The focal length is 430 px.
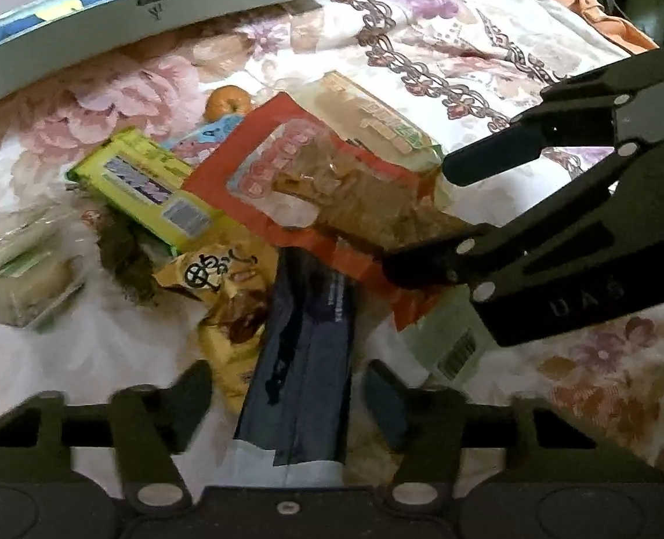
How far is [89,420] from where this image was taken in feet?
0.256

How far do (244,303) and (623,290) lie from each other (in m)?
0.136

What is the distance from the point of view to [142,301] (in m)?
0.188

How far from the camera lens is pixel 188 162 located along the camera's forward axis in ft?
0.809

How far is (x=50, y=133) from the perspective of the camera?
0.833 feet

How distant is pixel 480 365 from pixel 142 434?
14.4 cm

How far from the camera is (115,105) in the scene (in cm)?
27.4

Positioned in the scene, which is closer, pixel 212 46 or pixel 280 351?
pixel 280 351

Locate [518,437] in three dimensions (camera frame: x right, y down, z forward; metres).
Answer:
(0.038, 0.034, 0.078)

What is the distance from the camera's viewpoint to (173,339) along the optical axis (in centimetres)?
17.9

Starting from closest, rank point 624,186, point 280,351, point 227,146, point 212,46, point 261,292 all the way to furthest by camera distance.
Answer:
point 624,186 < point 280,351 < point 261,292 < point 227,146 < point 212,46

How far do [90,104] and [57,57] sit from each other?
60mm

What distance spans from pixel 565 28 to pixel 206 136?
0.573m

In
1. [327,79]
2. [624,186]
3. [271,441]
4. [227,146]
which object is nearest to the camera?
[624,186]

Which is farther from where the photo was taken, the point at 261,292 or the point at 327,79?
the point at 327,79

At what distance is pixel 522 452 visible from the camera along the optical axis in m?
0.071

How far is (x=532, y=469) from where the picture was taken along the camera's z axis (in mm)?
64

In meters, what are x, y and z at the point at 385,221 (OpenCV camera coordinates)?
(0.023, -0.020, 0.181)

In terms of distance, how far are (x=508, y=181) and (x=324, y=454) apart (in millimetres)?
206

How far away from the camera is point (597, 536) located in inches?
1.78

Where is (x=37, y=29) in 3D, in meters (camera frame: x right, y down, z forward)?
(-0.170, -0.144, 0.183)

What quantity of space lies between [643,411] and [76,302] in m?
0.271

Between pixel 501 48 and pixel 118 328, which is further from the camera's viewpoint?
pixel 501 48
